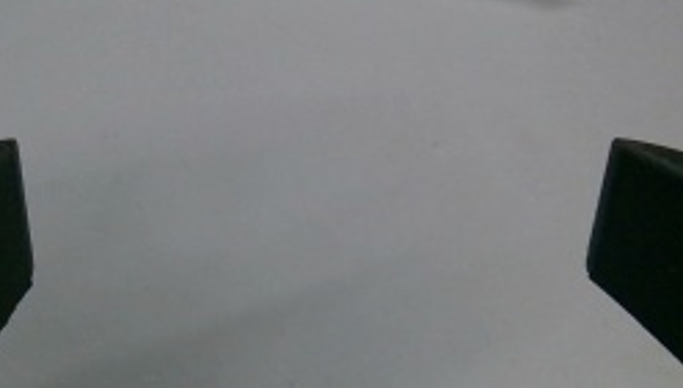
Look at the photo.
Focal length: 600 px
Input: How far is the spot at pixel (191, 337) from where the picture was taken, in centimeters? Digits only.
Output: 15.4
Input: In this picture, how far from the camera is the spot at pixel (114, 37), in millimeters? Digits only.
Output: 184
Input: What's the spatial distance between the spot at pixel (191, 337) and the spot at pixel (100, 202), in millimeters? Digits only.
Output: 45
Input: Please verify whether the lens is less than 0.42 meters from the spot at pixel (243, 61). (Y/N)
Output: Y
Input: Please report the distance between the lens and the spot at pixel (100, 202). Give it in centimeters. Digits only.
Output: 16.0
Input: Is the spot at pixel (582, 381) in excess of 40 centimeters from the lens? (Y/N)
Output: N
